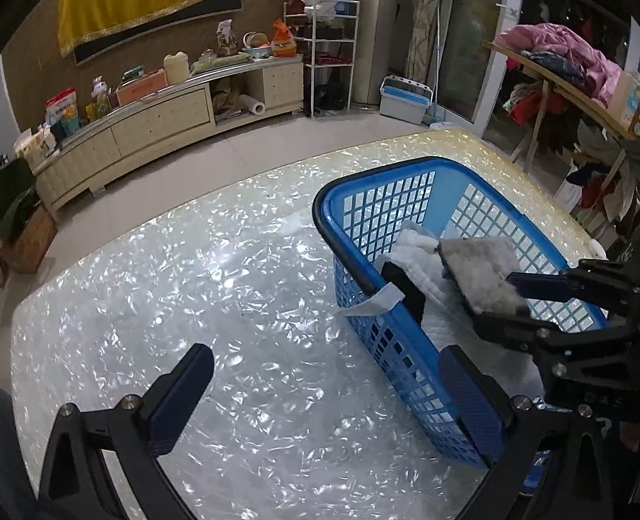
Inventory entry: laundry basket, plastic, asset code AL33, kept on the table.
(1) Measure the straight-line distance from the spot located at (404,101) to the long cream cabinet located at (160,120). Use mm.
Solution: The real-world distance between the spot located at (404,101) and the long cream cabinet located at (160,120) is approximately 1478 mm.
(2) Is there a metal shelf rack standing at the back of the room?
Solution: Yes, there is.
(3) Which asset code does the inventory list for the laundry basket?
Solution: AL33
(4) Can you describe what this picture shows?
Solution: A two-armed gripper setup reaches over a table with a shiny crinkled cover and a plastic laundry basket of cloths, in a room with a low cabinet, a shelf rack and piles of clothes.
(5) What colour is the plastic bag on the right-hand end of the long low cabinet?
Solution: Orange
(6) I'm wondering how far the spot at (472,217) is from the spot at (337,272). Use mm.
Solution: The spot at (337,272) and the spot at (472,217) are 151 mm apart.
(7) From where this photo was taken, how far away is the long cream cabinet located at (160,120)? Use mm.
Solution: The range from the camera to the long cream cabinet located at (160,120) is 1042 mm.
